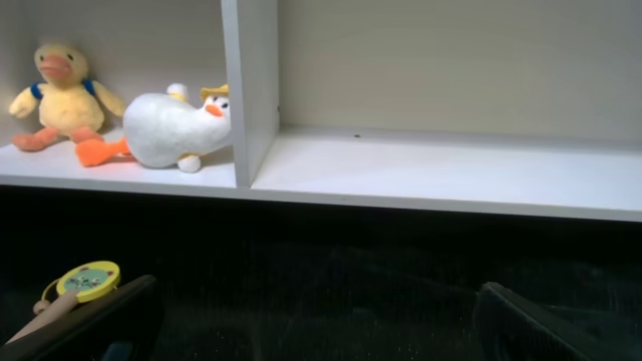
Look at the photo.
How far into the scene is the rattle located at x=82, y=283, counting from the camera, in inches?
11.7 inches

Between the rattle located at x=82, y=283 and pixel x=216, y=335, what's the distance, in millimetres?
136 millimetres

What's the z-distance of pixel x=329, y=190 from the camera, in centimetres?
31.2 centimetres

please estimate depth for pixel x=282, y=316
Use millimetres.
291 millimetres

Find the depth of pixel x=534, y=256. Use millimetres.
362 millimetres

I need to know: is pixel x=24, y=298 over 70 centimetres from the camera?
no

